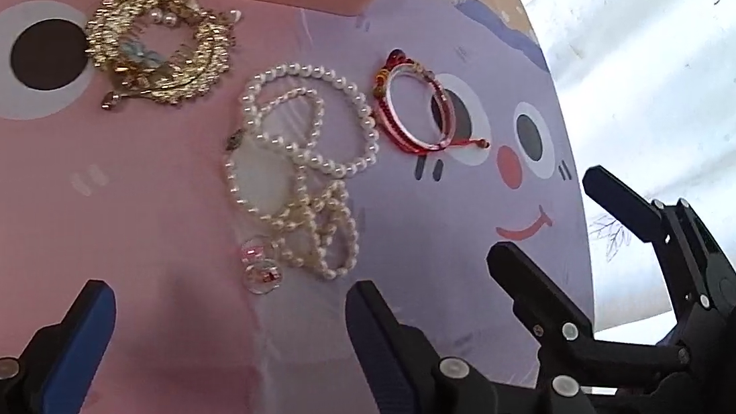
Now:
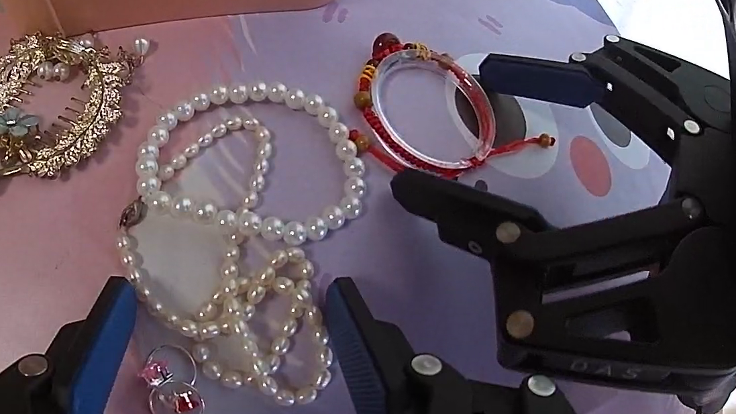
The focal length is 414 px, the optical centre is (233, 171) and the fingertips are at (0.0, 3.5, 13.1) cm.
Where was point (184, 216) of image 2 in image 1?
[272, 148]
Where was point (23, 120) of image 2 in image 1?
[150, 54]
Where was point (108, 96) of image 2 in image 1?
[217, 51]
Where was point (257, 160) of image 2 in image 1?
[315, 119]
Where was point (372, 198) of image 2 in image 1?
[379, 156]
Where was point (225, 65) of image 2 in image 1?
[292, 45]
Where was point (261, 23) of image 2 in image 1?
[314, 18]
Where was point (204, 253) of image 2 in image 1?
[282, 175]
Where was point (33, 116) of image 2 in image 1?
[154, 52]
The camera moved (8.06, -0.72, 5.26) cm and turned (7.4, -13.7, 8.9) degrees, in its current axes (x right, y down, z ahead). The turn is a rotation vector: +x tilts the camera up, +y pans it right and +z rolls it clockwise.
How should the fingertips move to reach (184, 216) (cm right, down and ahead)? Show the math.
Match in image 1: (272, 148)
Lens distortion: small
With the camera's turn undone = (272, 148) rotated by (-7.4, 13.7, -8.9) degrees = (376, 188)
Shift in x = 376 - 184 = 192 px
Pixels from centre = 376 - 233 = 143 px
Depth = (focal length × move right - pixels from centre × move ahead) / shift = (414 × 8.06 - 143 × 5.26) / 192 = (3336.84 - 752.18) / 192 = 2584.66 / 192 = 13.5 cm
Right of the camera = (x - centre x) × depth / focal length = (184 - 233) × 13.5 / 414 = -1.6 cm
Down from the camera = (y - centre y) × depth / focal length = (216 - 171) × 13.5 / 414 = 1.5 cm
From the fingertips = (right, down, depth) - fingertips = (-1.6, 1.5, 13.5) - (0.0, 3.5, 13.1) = (-1.6, -2.0, 0.4) cm
Between the fingers? maybe
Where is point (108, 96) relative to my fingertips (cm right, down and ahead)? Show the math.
Match in image 1: (217, 51)
Lens distortion: small
With the camera's turn undone = (217, 51) rotated by (-7.4, 13.7, -8.9) degrees = (302, 102)
Shift in x = 302 - 108 = 194 px
Pixels from centre = 302 - 233 = 69 px
Depth = (focal length × move right - pixels from centre × move ahead) / shift = (414 × 8.06 - 69 × 5.26) / 194 = (3336.84 - 362.94) / 194 = 2973.9 / 194 = 15.3 cm
Right of the camera ≈ -4.9 cm
Down from the camera ≈ -2.9 cm
From the fingertips = (right, down, depth) - fingertips = (-4.9, -2.9, 15.3) - (0.0, 3.5, 13.1) = (-4.9, -6.4, 2.2) cm
Between the fingers? no
